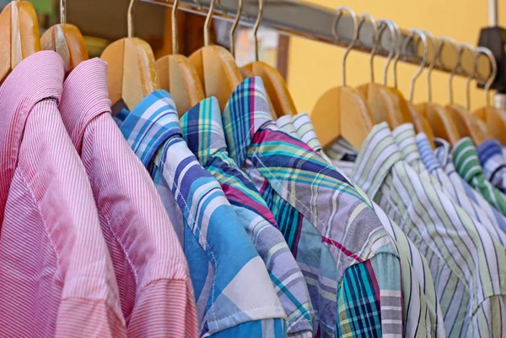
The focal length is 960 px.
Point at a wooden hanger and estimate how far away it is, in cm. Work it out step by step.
Position in the image: (343, 105)
Endpoints: (331, 144), (347, 8)
Apparent span = sqrt((347 - 331)**2 + (144 - 8)**2) = 137 px
Real span ~ 13.7 cm
Depth = focal length * real span / apparent span = 960 * 13.7 / 137 = 96.0 cm
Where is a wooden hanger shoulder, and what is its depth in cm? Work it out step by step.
Position in the image: (130, 71)
Endpoints: (127, 38), (132, 108)
Apparent span = sqrt((132 - 127)**2 + (108 - 38)**2) = 70 px
Real span ~ 6.0 cm
Depth = focal length * real span / apparent span = 960 * 6.0 / 70 = 82.3 cm
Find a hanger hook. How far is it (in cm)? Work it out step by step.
Position in the image: (352, 39)
Endpoints: (345, 86), (346, 7)
Apparent span = sqrt((346 - 345)**2 + (86 - 7)**2) = 79 px
Real span ~ 8.5 cm
Depth = focal length * real span / apparent span = 960 * 8.5 / 79 = 103.3 cm
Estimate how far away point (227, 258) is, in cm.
67.2
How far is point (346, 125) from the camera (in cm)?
95.8
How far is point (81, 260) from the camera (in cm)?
61.0
